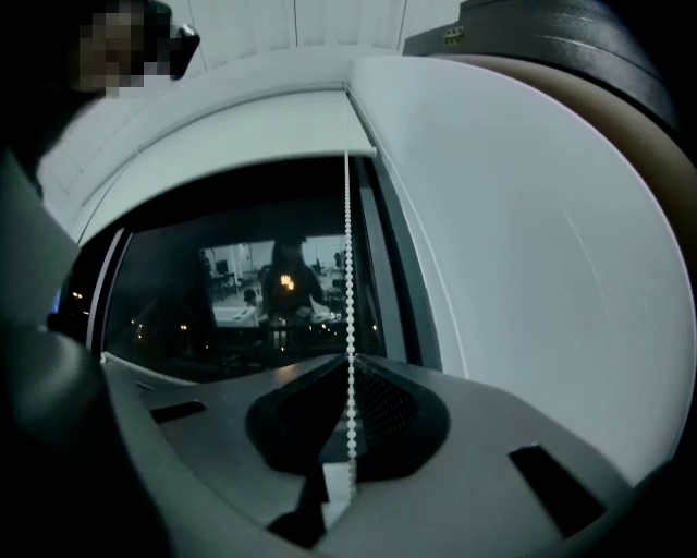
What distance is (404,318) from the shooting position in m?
0.238

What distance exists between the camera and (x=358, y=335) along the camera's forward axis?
9.88 inches

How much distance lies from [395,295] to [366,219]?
16.0 centimetres

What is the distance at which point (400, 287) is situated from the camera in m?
0.253

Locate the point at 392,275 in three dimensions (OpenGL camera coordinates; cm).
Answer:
(7.2, 0.2, -26.9)

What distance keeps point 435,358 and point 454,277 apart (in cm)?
11.3

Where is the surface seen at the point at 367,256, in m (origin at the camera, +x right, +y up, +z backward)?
(0.033, 0.035, -0.296)

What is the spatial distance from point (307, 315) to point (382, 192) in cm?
28.1

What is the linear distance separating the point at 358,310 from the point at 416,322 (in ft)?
0.303

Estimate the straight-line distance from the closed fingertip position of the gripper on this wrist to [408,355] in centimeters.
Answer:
16.2

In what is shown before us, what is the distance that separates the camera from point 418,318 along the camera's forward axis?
0.219 m

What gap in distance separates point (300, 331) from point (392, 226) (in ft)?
0.797

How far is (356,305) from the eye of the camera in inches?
10.52

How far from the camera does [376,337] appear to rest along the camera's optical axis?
0.247 m

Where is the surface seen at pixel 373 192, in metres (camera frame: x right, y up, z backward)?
(0.053, 0.189, -0.345)

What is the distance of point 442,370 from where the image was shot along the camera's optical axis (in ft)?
0.638

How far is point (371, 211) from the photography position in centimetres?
32.1

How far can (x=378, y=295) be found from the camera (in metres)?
0.257

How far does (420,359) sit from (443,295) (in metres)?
0.092
